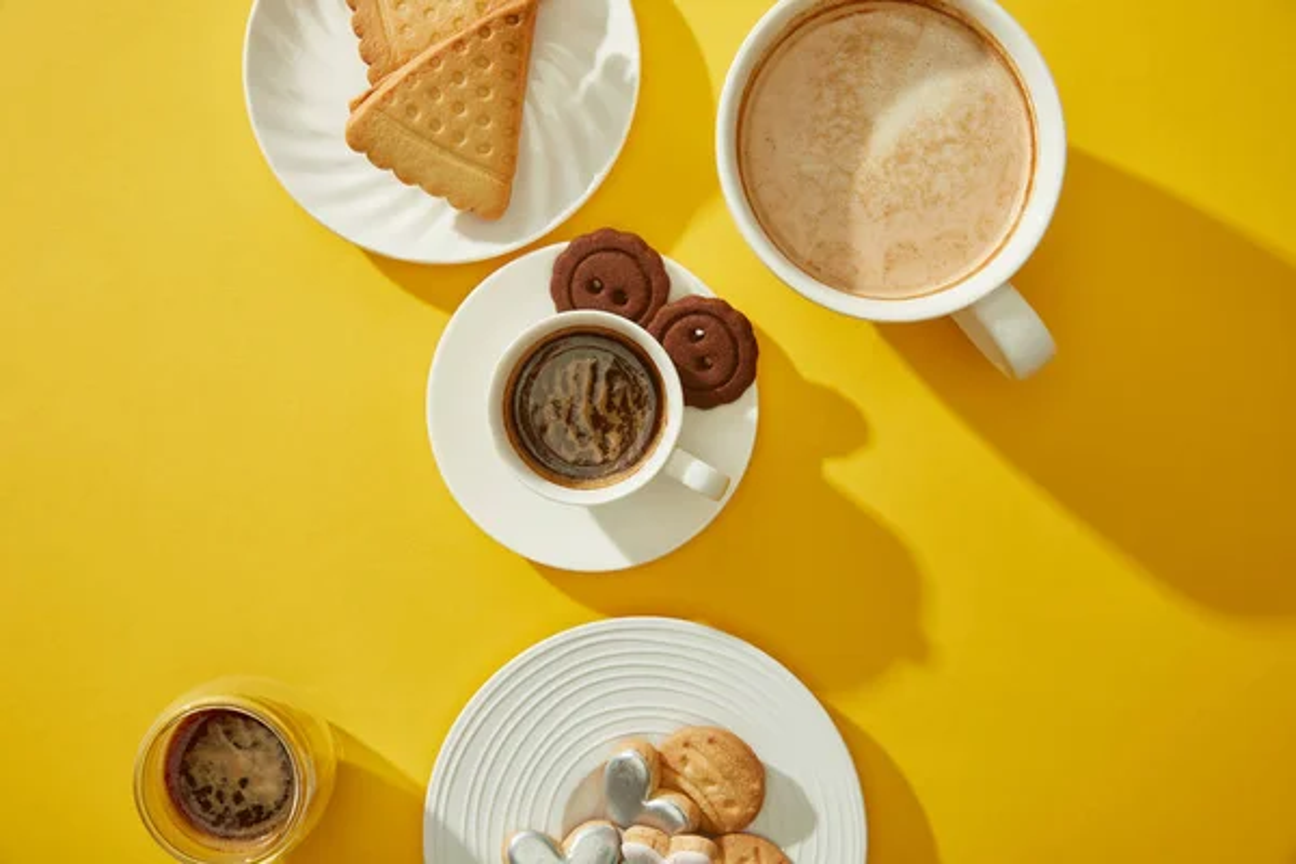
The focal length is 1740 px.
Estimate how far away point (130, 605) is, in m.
0.668
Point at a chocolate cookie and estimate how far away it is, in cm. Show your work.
Position in the image: (610, 277)
Opposite edges: (554, 268), (668, 284)
Size in pixels = √((668 − 554)² + (284 − 268)²) = 115 px
Physical size ≈ 4.1 cm
Distance from the camera = focal length × physical size / size in pixels = 1740 × 4.1 / 115 = 62.0 cm
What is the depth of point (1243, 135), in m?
0.649
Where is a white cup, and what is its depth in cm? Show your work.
Position in the image: (651, 461)
Opposite edges: (504, 353), (726, 491)
Size in pixels = √((726 − 504)² + (491 − 353)²) = 261 px
Physical size ≈ 9.0 cm
Distance from the camera = focal length × physical size / size in pixels = 1740 × 9.0 / 261 = 60.0 cm
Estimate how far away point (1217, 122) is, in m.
0.649
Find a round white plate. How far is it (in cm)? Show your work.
Position in the image: (528, 508)
Opposite edges: (441, 344), (692, 538)
Size in pixels = √((692 − 441)² + (538 − 344)²) = 317 px
Physical size ≈ 11.5 cm
Distance from the camera = focal length × physical size / size in pixels = 1740 × 11.5 / 317 = 63.1 cm
